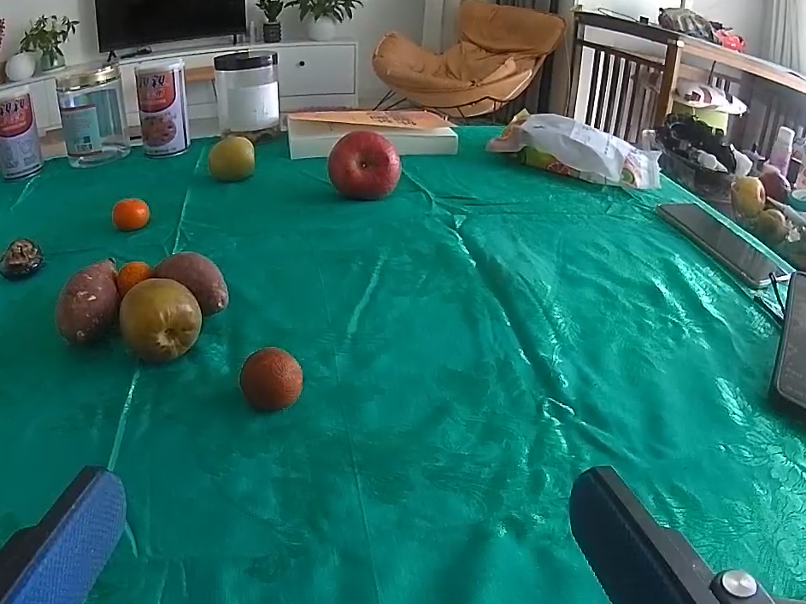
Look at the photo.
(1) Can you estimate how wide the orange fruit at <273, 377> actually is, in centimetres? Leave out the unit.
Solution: 3.2
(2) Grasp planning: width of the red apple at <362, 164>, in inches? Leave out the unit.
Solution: 2.6
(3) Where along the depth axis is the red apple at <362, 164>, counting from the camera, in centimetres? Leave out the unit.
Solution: 47.3
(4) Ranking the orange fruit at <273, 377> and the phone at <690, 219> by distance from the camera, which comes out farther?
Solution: phone
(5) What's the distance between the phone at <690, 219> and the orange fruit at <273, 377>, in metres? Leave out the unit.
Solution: 0.489
